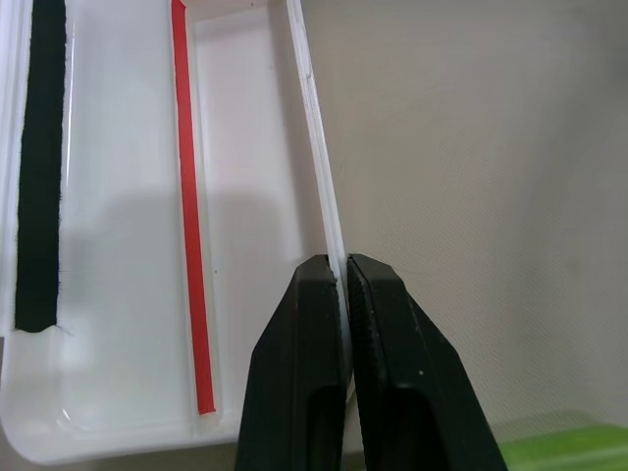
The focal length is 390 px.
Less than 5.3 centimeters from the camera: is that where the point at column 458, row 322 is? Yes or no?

No.

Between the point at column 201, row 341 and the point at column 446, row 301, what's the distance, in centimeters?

6.7 centimeters.

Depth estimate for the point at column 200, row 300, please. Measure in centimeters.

10.8 centimeters.

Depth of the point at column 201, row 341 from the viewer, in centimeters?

10.5 centimeters.

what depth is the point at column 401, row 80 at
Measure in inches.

4.7 inches.

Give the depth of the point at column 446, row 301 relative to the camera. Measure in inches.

4.0 inches.

